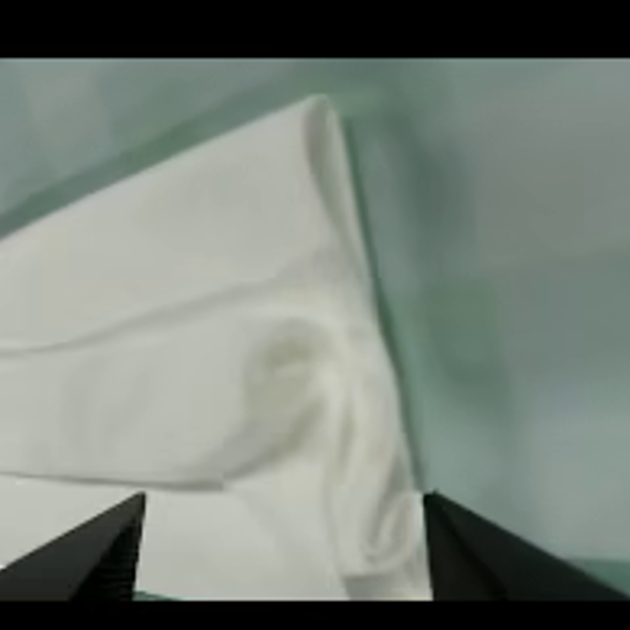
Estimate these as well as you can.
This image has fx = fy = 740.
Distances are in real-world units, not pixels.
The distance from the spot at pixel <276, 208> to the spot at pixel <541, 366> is 3.6 inches.
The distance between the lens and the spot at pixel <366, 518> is 9.7 inches.
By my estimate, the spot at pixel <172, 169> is 9.9 inches from the camera.
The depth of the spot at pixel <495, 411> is 8.2 inches.
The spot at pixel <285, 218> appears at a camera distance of 8.9 inches.
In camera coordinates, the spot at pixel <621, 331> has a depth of 7.1 inches.
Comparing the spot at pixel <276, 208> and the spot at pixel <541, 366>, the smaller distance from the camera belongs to the spot at pixel <541, 366>.
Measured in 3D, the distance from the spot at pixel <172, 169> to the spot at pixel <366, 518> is 5.3 inches.
